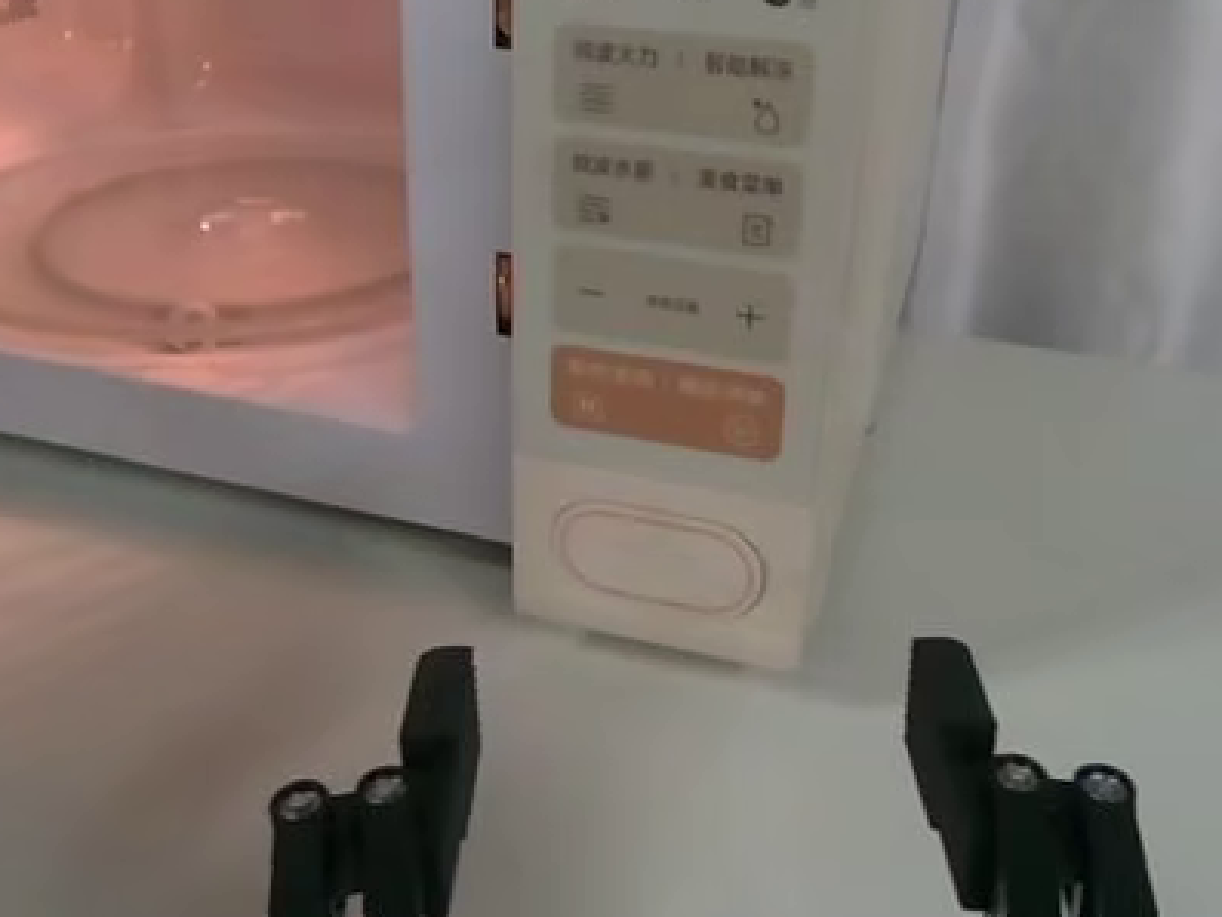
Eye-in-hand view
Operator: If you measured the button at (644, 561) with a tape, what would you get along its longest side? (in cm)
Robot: 5.6
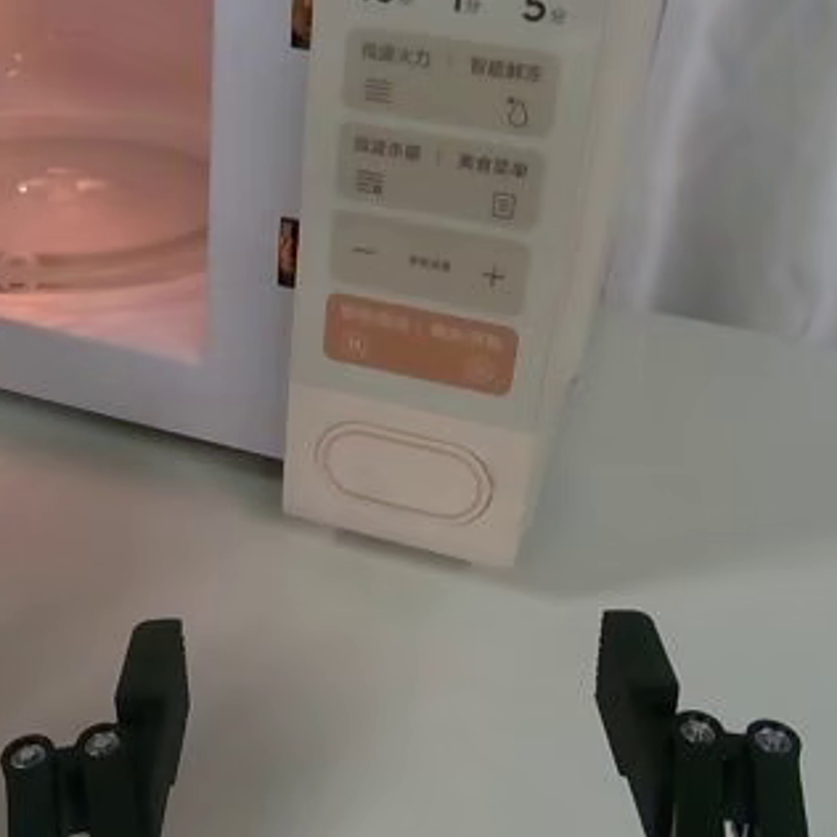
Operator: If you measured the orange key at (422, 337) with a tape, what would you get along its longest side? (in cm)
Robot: 5.8
